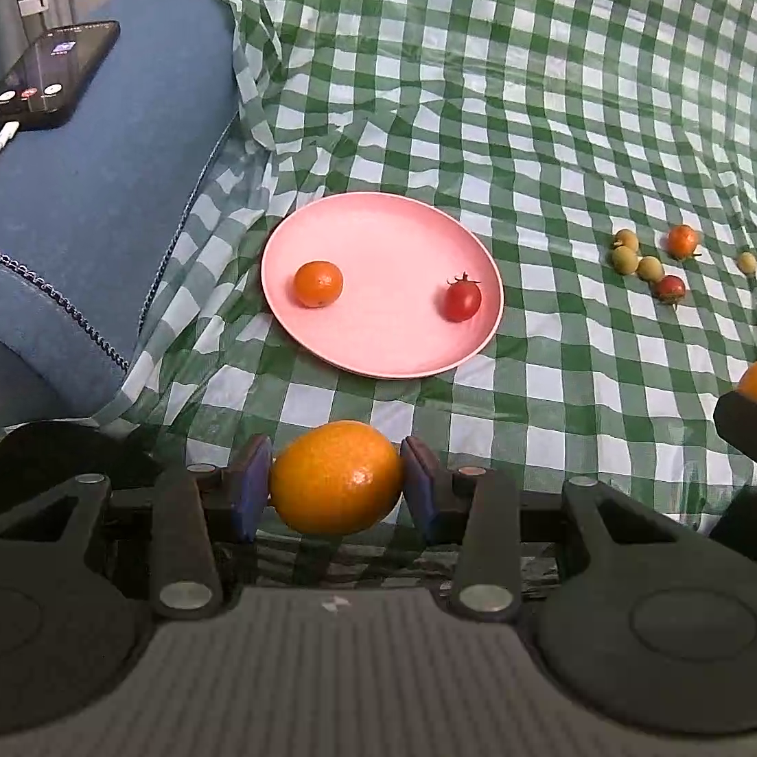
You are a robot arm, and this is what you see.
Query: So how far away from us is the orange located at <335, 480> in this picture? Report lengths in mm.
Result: It's about 120 mm away.
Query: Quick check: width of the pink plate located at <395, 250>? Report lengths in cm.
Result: 19.7 cm, roughly.
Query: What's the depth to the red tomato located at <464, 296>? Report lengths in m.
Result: The depth is 0.400 m.
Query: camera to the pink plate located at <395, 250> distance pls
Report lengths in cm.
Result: 45.0 cm.
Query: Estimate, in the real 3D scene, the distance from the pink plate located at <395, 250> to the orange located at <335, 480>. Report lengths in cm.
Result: Somewhere around 34.9 cm.
